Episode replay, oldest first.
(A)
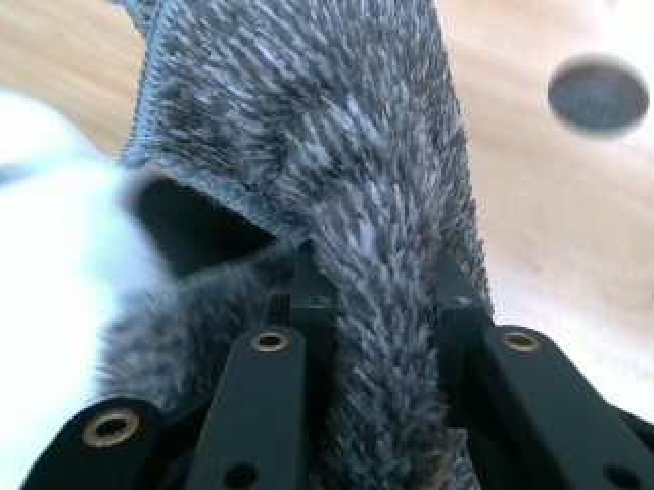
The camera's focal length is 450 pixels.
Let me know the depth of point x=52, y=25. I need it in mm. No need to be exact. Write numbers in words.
three hundred thirty-three millimetres
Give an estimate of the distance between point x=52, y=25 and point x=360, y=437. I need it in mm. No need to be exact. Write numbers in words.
three hundred eighty-nine millimetres
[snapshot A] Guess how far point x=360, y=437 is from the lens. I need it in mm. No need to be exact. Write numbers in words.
seventy-five millimetres
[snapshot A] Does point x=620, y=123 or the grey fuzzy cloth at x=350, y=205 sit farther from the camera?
point x=620, y=123
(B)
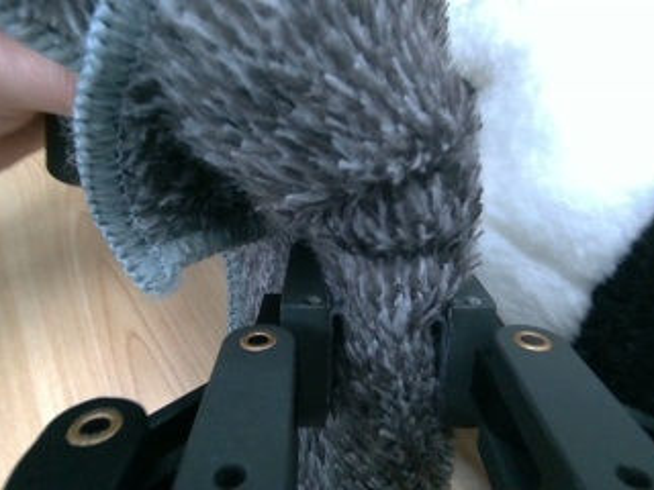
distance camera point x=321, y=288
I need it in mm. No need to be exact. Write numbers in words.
eighty-two millimetres
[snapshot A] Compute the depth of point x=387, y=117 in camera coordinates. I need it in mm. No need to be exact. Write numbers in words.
eighty millimetres
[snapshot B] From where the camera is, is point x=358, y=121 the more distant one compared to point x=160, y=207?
no
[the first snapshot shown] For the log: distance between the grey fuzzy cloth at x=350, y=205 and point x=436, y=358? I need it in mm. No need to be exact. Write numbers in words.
thirty-one millimetres
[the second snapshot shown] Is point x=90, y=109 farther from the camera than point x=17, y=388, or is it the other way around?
point x=17, y=388
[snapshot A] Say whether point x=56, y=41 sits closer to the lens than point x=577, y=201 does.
no
